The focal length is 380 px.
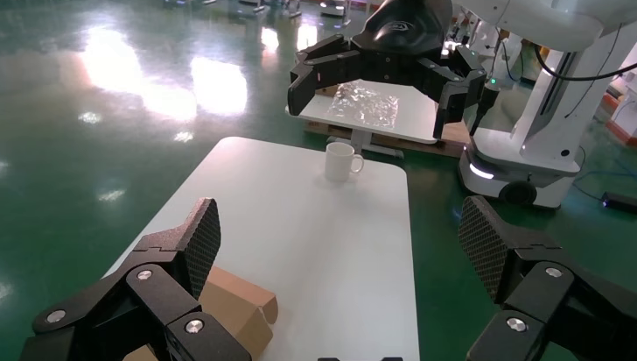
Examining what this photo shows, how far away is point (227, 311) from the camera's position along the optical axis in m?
0.589

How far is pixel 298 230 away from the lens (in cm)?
88.4

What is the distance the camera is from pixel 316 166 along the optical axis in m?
1.140

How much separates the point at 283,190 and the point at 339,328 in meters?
0.444

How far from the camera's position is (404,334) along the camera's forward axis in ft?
2.189

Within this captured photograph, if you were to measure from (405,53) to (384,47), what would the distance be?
0.018 meters

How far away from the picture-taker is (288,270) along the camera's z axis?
0.773 m

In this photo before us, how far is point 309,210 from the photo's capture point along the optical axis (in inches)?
37.57

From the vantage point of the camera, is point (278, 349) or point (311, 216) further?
point (311, 216)

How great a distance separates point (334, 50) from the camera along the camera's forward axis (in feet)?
1.103

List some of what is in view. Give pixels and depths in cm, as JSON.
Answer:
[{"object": "white mug", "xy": [341, 160], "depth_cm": 104.9}]

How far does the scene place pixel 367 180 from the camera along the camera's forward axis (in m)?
1.100

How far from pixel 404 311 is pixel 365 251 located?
16.9cm

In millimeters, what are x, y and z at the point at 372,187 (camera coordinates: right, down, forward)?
(149, 21, 1065)

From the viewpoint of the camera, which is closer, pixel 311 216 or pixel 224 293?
pixel 224 293

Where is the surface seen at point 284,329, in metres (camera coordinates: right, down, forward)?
(-0.059, 0.259, 0.652)

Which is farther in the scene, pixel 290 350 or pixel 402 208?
pixel 402 208

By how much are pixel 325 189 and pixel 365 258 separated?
0.275 meters
